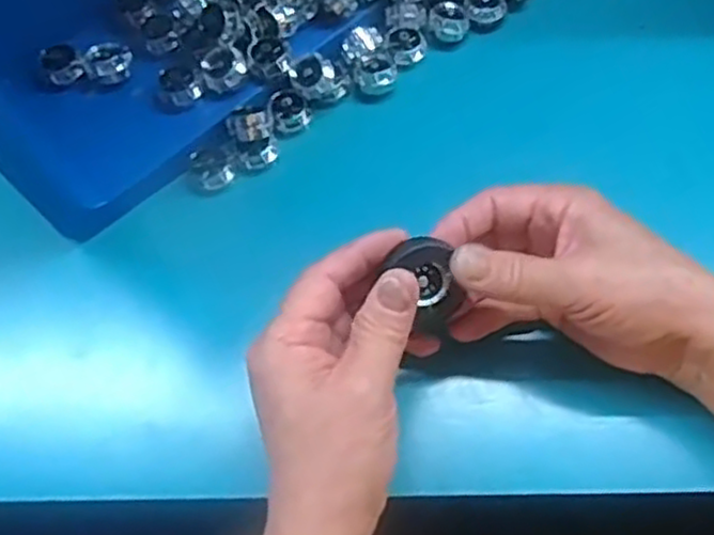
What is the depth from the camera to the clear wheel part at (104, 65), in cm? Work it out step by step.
Edges: (82, 61), (133, 61)
Real size parallel to the image plane ≈ 2.8 cm
Size in pixels = 133 - 82 = 51 px
Focal length ≈ 770 px
Distance = focal length · real size / size in pixels = 770 · 2.8 / 51 = 42.3 cm
